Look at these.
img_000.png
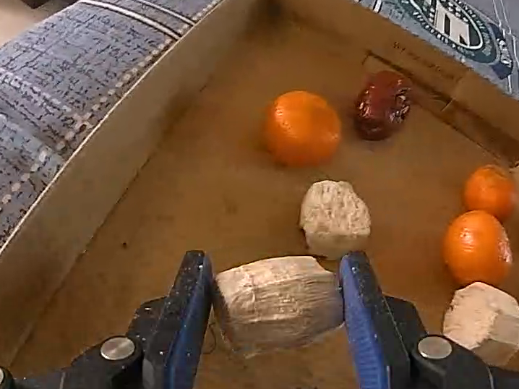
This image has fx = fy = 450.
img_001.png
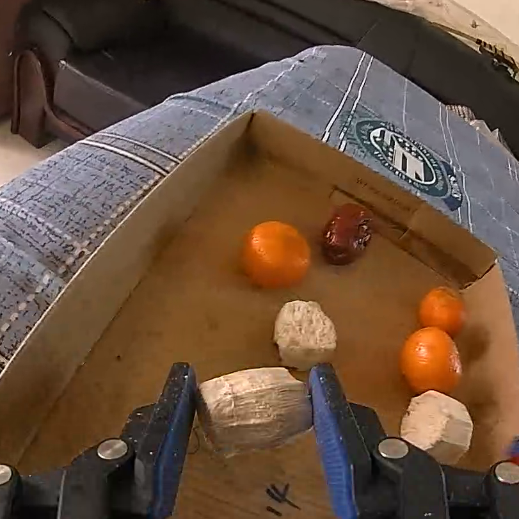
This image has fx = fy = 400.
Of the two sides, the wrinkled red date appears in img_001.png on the right.
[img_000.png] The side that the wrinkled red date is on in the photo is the right.
